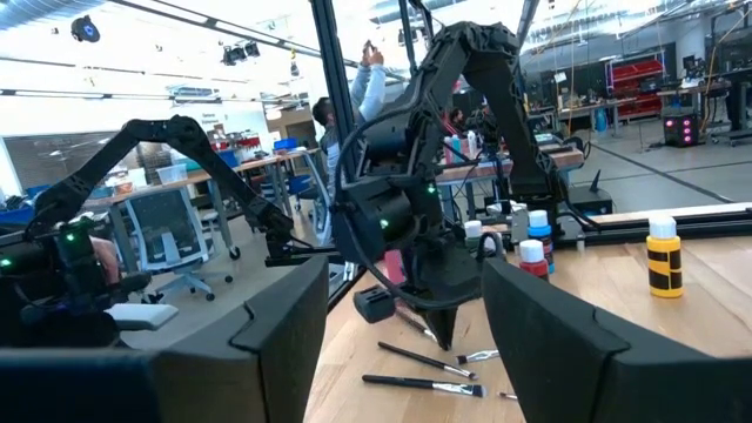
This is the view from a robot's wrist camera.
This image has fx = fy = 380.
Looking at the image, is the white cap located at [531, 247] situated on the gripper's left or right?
right
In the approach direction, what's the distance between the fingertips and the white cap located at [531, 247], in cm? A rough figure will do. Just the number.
33
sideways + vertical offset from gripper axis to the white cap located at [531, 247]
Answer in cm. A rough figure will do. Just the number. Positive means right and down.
(18, 15)
